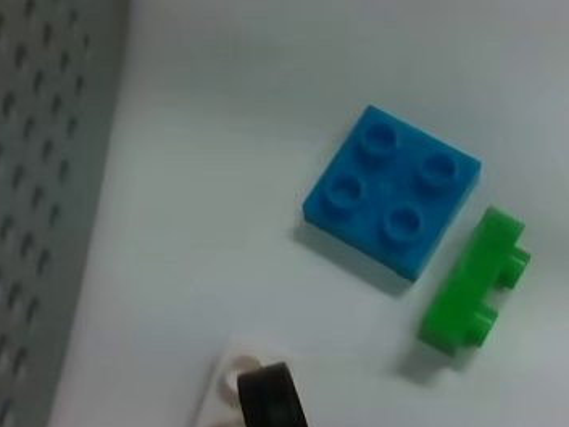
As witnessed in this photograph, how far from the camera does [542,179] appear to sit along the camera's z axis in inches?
9.25

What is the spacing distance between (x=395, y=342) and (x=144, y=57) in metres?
0.100

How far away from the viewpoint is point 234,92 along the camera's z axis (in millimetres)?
251

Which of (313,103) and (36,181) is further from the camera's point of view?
(313,103)

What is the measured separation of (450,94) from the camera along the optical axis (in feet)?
0.804

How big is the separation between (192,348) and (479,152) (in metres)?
0.084

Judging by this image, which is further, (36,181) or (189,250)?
(189,250)

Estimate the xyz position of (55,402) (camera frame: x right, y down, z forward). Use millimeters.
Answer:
(-52, 43, 226)

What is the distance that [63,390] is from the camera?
0.227 m

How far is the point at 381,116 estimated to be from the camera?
233 mm

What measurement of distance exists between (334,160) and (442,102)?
0.112 ft

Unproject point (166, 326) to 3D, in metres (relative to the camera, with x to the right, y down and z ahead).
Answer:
(-0.028, 0.027, 0.231)

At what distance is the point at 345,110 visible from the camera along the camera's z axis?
9.70 inches

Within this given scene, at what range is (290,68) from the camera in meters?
0.252

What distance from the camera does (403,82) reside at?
0.812 ft

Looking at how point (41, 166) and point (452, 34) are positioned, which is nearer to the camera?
point (41, 166)

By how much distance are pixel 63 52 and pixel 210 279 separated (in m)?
0.064

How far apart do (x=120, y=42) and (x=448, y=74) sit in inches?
3.25

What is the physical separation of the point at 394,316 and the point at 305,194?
37mm

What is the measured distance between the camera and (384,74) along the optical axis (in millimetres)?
249

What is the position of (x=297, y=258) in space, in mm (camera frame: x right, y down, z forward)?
(3, 11, 234)
